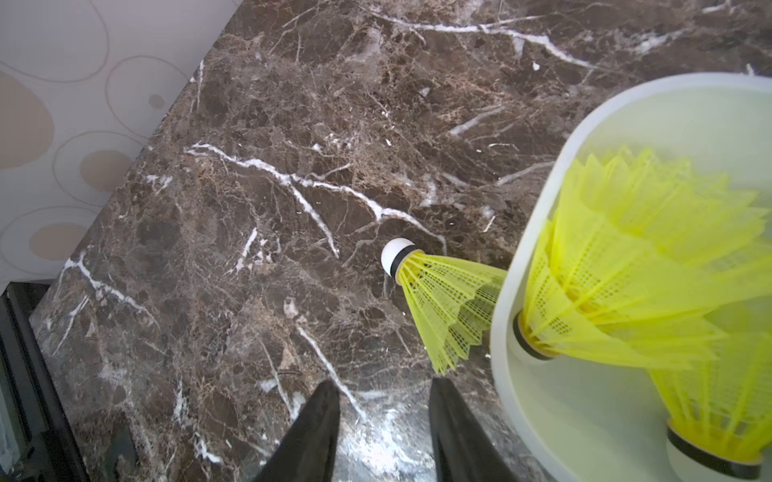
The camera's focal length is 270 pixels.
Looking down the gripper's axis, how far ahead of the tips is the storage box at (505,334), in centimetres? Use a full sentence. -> Depth-wise, along the approach, the storage box at (505,334) lies in front of the fingers by 2.1 cm.
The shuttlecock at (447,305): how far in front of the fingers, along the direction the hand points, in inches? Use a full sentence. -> The forward offset of the shuttlecock at (447,305) from the gripper's fingertips along the approach axis is 1.7 in.
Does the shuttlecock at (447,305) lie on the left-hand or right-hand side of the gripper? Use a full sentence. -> For alignment with the shuttlecock at (447,305), the direction of travel is right.
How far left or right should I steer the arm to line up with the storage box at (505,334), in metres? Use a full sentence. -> To line the gripper up with the storage box at (505,334), it needs to move 0.049 m to the right.
